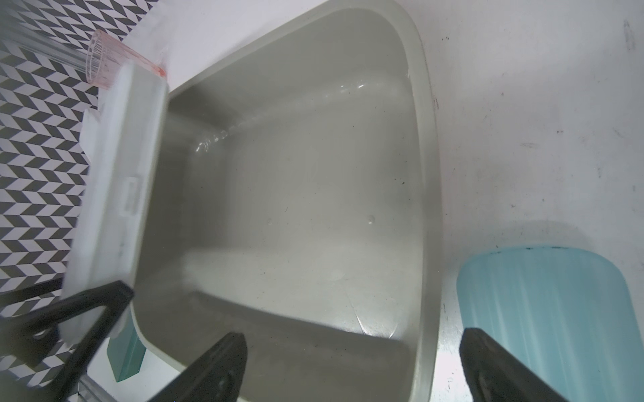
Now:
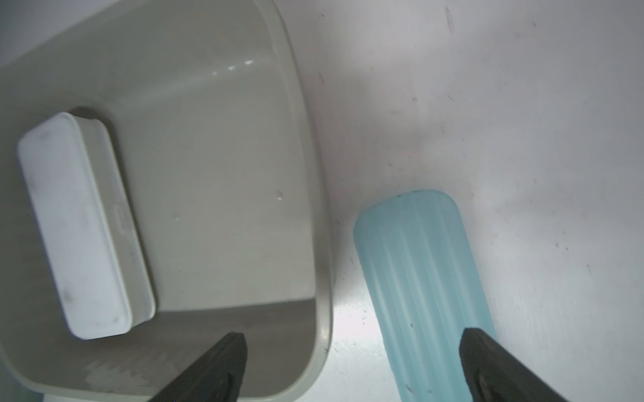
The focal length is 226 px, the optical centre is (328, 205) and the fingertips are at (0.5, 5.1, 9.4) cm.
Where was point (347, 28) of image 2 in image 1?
[477, 49]
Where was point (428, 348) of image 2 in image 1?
out of view
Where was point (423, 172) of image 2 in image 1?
[564, 222]
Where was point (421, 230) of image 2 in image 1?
[556, 295]
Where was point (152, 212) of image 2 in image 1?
[249, 213]
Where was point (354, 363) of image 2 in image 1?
out of view
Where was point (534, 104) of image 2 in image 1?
out of view
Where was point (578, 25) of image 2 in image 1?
out of view
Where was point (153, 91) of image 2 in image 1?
[271, 109]
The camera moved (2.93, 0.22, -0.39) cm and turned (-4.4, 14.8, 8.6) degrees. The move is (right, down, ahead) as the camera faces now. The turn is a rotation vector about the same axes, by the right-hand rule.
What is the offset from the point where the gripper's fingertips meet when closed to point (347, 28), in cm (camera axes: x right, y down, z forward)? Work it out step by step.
Match in image 1: (477, 49)
Lens distortion: small
Without the rotation = (477, 49) rotated by (4.4, -14.8, -8.6) degrees = (386, 26)
Disparity in x = 386 - 347 = 39 px
Pixels from centre = 386 - 328 = 58 px
Depth = (focal length · move right - pixels from centre · move ahead) / disparity = (226 · 2.93 - 58 · (-0.39)) / 39 = (662.18 - (-22.62)) / 39 = 684.8 / 39 = 17.6 cm
Right of the camera ≈ 1.5 cm
Down from the camera ≈ -13.0 cm
Offset = (right, down, depth) - fingertips = (1.5, -13.0, 17.6) - (0.5, 5.1, 9.4) = (1.0, -18.1, 8.2) cm
Between the fingers? no
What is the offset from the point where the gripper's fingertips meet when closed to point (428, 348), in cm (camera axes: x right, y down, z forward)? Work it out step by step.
Match in image 1: out of view, so can't triangulate
Depth ≈ 17.5 cm
Right of the camera ≈ 7.8 cm
Down from the camera ≈ 10.3 cm
Offset = (right, down, depth) - fingertips = (7.8, 10.3, 17.5) - (0.5, 5.1, 9.4) = (7.3, 5.2, 8.1) cm
Between the fingers? no
